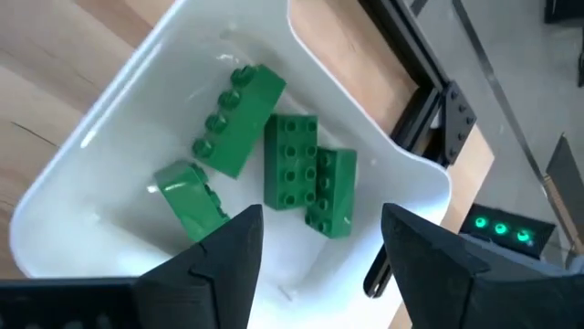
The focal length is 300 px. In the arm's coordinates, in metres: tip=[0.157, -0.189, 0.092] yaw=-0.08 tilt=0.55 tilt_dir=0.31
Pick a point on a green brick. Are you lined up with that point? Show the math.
Green brick: pixel (193, 201)
Spot straight below the gripper: (230, 169)
Offset right in the image ≈ -0.032 m
Offset up in the image ≈ -0.010 m
Image right, in the arm's axes = (cos(yaw), sin(yaw)) = (cos(-0.08), sin(-0.08)) = (0.997, -0.080)
Image up, in the arm's axes = (-sin(yaw), cos(yaw)) = (0.080, 0.997)
Move = offset right × image right + offset up × image up = -0.032 × (0.997, -0.080) + (-0.010) × (0.080, 0.997) = (-0.033, -0.007) m
Goal = tip + move = (0.157, -0.189) + (-0.033, -0.007) = (0.124, -0.196) m
Length of the move = √((-0.033)² + (-0.007)²) = 0.034 m
Lined up (within 0.02 m)? 0.034 ≥ 0.02, so no
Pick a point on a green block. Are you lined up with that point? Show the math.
Green block: pixel (222, 149)
Spot straight below the gripper: (230, 169)
Offset right in the image ≈ -0.017 m
Offset up in the image ≈ 0.019 m
Image right, in the arm's axes = (cos(yaw), sin(yaw)) = (cos(-0.08), sin(-0.08)) = (0.997, -0.080)
Image up, in the arm's axes = (-sin(yaw), cos(yaw)) = (0.080, 0.997)
Move = offset right × image right + offset up × image up = -0.017 × (0.997, -0.080) + 0.019 × (0.080, 0.997) = (-0.015, 0.020) m
Goal = tip + move = (0.157, -0.189) + (-0.015, 0.020) = (0.142, -0.169) m
Length of the move = √((-0.015)² + 0.020²) = 0.025 m
Lined up (within 0.02 m)? 0.025 ≥ 0.02, so no
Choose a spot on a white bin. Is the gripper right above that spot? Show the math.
White bin: pixel (96, 227)
Spot straight below the gripper: (230, 169)
Offset right in the image ≈ -0.082 m
Offset up in the image ≈ -0.028 m
Image right, in the arm's axes = (cos(yaw), sin(yaw)) = (cos(-0.08), sin(-0.08)) = (0.997, -0.080)
Image up, in the arm's axes = (-sin(yaw), cos(yaw)) = (0.080, 0.997)
Move = offset right × image right + offset up × image up = -0.082 × (0.997, -0.080) + (-0.028) × (0.080, 0.997) = (-0.084, -0.021) m
Goal = tip + move = (0.157, -0.189) + (-0.084, -0.021) = (0.073, -0.210) m
Length of the move = √((-0.084)² + (-0.021)²) = 0.087 m
Lined up (within 0.02 m)? 0.087 ≥ 0.02, so no
